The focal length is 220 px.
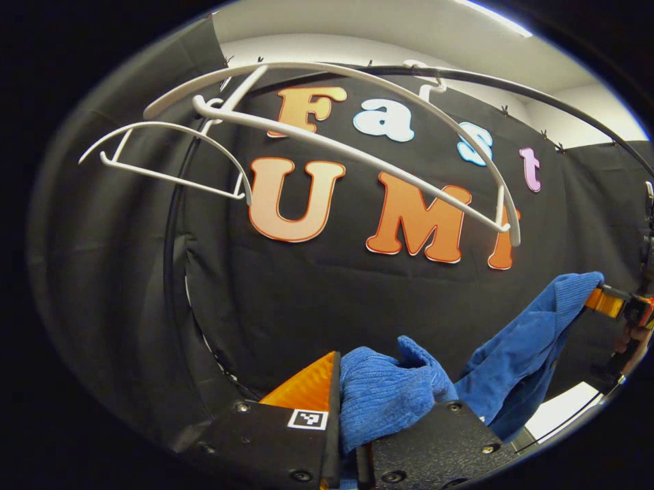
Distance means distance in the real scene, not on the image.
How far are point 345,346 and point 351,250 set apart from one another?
40.6 centimetres

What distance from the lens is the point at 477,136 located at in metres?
0.66

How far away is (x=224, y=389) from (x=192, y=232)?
0.86 metres

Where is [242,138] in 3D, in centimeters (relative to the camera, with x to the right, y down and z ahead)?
(-32.5, -45.0, 68.3)

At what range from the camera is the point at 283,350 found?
2.469ft

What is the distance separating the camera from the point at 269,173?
0.68m

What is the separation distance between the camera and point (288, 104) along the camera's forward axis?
666 mm

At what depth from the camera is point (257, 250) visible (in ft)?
2.35

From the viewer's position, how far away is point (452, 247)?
66.7 cm

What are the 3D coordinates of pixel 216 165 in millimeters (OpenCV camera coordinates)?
(-419, -334, 694)

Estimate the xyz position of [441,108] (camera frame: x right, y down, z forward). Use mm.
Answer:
(459, -664, 652)

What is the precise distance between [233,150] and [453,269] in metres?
0.95

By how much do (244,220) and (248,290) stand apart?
0.923ft

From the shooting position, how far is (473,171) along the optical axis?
651mm

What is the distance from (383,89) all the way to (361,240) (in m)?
0.72

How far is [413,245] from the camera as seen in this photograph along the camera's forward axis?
67.0 cm

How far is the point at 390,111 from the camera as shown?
0.65 meters

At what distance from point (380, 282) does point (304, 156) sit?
21.29 inches
